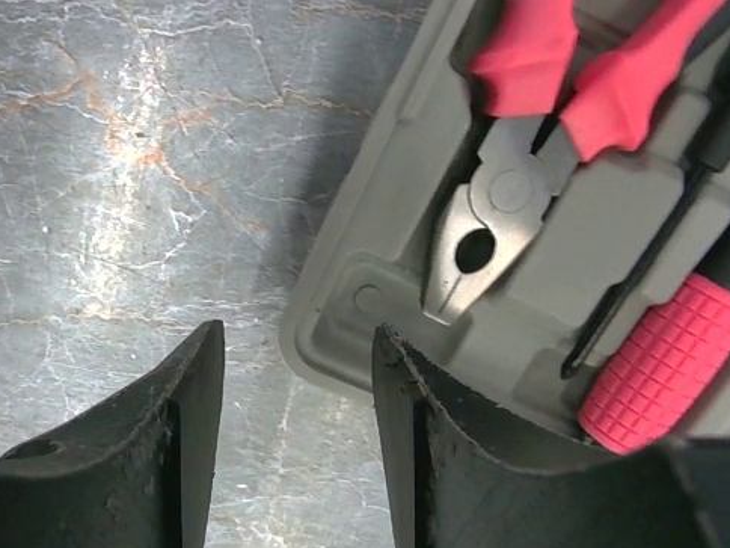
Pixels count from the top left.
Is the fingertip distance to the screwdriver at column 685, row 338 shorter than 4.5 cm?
no

